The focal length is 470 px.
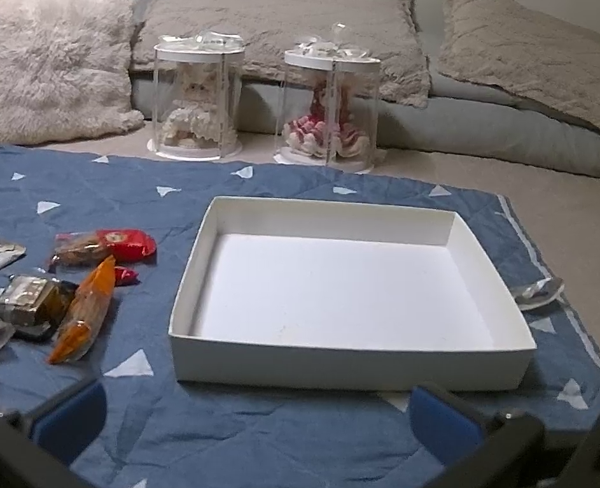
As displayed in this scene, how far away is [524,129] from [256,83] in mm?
665

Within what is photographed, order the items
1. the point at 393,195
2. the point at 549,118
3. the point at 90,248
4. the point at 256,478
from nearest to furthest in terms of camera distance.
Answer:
1. the point at 256,478
2. the point at 90,248
3. the point at 393,195
4. the point at 549,118

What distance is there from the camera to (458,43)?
109.2 cm

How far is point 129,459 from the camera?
0.997 feet

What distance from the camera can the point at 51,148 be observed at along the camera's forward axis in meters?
0.87

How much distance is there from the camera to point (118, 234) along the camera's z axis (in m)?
0.56

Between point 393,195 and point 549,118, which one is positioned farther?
point 549,118

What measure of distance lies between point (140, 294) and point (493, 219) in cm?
55.1

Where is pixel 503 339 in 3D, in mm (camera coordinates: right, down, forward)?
(209, 94, 444)

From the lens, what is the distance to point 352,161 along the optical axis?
909 millimetres

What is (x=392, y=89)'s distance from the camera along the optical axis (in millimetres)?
1056

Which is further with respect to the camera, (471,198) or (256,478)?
(471,198)

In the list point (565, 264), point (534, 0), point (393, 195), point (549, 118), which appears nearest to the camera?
point (565, 264)

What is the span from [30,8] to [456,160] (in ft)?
3.28

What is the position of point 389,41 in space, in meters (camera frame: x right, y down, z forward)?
(0.224, -0.495, 1.068)

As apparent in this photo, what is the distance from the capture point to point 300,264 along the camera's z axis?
56.7cm

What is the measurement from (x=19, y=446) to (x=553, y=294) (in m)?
0.58

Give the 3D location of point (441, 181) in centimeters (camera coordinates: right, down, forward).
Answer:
(28.4, -12.6, 91.8)

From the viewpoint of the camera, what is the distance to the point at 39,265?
0.51 m

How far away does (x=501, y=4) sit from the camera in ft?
3.79

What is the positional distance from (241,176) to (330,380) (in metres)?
0.47

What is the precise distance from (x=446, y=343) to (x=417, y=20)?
3.722 feet

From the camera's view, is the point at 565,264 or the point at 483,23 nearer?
the point at 565,264
